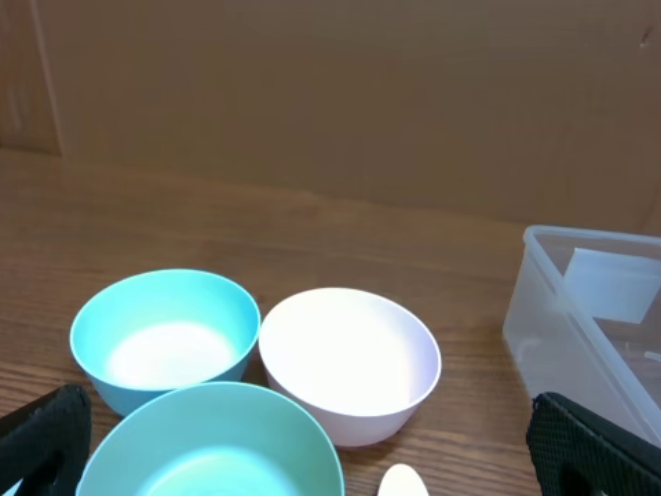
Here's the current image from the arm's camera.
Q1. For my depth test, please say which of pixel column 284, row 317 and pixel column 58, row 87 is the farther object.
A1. Pixel column 58, row 87 is the farther one.

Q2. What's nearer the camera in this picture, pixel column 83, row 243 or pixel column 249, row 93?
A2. Pixel column 83, row 243 is nearer.

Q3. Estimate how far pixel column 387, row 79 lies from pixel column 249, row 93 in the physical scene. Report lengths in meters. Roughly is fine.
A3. About 0.17 meters apart.

